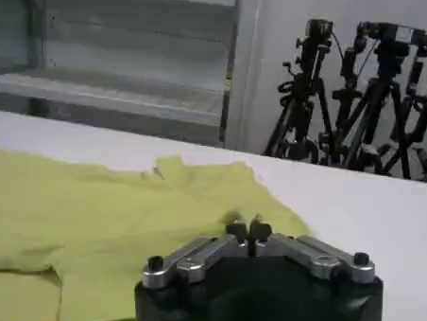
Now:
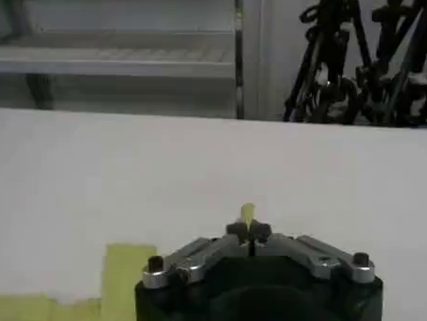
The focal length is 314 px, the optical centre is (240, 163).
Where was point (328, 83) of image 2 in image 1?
[295, 142]
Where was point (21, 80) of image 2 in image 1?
[25, 104]
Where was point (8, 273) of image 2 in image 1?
[59, 209]
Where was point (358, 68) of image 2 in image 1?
[321, 134]
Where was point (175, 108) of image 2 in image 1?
hidden
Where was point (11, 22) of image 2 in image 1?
[29, 55]
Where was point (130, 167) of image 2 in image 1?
[140, 165]
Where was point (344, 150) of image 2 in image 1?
[292, 175]
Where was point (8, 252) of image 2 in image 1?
[58, 199]
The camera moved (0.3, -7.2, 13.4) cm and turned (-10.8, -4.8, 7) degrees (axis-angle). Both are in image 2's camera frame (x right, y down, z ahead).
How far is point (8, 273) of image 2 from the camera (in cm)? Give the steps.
Same point in image 1: (59, 209)
Lens distortion: too large to triangulate
Estimated depth ≈ 21.9 cm
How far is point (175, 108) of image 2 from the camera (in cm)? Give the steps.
Same point in image 1: hidden, so can't triangulate
Estimated depth ≈ 129.7 cm
